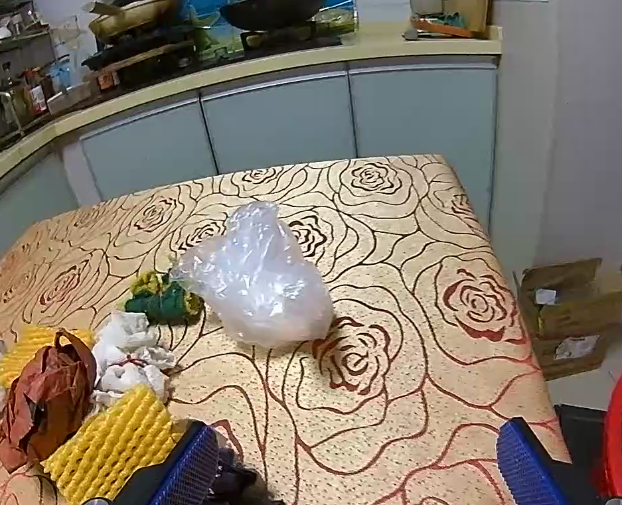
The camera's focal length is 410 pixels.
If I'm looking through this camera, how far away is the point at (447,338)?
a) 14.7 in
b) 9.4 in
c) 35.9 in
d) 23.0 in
b) 9.4 in

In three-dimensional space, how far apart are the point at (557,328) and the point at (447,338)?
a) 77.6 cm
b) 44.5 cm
a) 77.6 cm

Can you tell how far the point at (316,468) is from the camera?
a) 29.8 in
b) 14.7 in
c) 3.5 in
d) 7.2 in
d) 7.2 in

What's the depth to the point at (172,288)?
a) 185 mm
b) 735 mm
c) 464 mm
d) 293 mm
d) 293 mm

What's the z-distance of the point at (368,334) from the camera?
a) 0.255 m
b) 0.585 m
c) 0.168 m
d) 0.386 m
a) 0.255 m

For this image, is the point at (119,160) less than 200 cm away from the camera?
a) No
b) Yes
b) Yes

